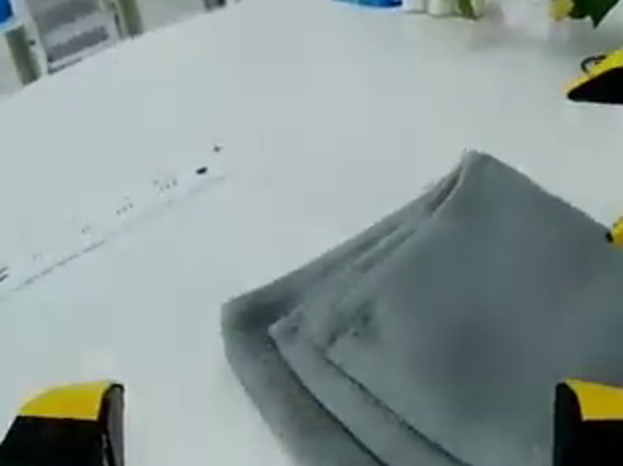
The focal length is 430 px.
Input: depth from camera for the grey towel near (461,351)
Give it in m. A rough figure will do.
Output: The range from the camera to the grey towel near (461,351) is 0.18 metres.
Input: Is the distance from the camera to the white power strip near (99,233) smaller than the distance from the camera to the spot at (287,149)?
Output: yes
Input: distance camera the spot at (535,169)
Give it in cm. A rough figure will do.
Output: From the viewpoint of this photo, the spot at (535,169) is 31 centimetres away.
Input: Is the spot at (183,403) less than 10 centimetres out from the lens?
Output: no
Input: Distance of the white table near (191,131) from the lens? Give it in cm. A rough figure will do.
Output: Relative to the camera, the white table near (191,131) sits at a depth of 42 centimetres.
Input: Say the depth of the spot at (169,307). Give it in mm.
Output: The distance between the lens and the spot at (169,307) is 256 millimetres.
